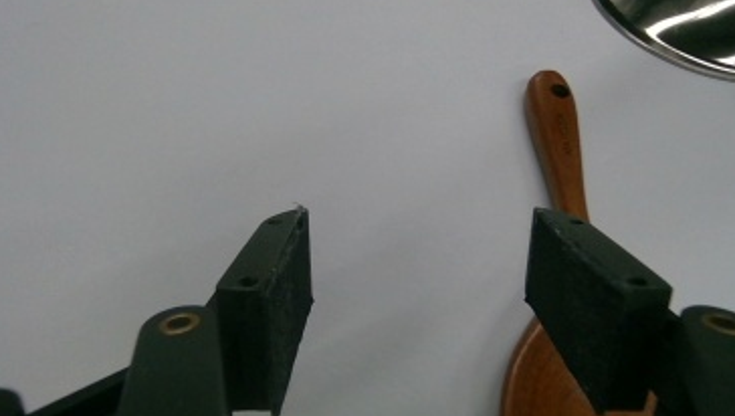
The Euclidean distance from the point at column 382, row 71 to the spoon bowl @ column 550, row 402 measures seventeen centimetres.
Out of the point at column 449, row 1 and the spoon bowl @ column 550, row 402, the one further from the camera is the point at column 449, row 1.
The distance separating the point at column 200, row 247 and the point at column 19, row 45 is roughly sixteen centimetres.
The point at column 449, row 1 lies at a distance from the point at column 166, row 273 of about twenty-two centimetres.
